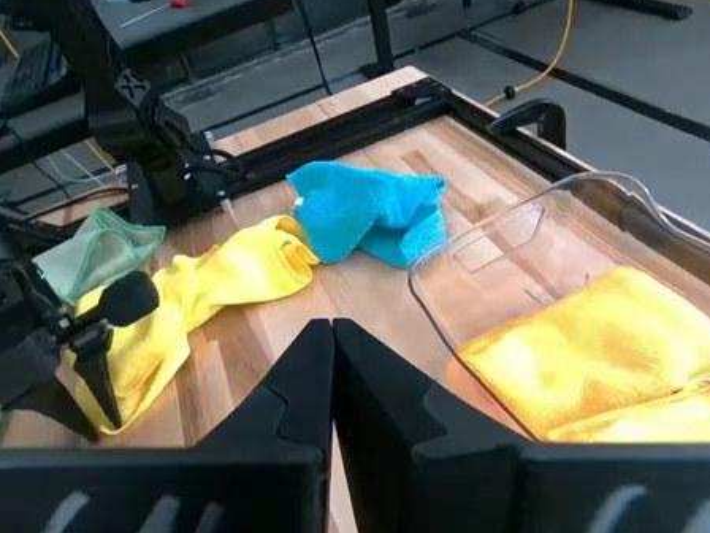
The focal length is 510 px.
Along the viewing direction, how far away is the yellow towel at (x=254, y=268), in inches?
19.3in
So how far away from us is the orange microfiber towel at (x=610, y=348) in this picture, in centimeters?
30.4cm
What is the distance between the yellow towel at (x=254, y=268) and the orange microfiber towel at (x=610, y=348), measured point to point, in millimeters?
294mm
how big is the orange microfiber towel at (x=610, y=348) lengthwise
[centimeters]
12.9cm
